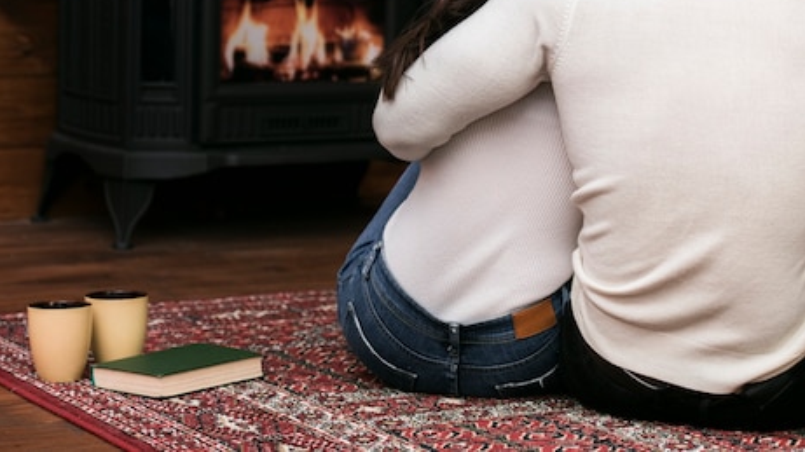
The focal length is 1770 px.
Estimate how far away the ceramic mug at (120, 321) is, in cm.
241.0
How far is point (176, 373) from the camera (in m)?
2.35
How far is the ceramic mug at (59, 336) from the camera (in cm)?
235.5
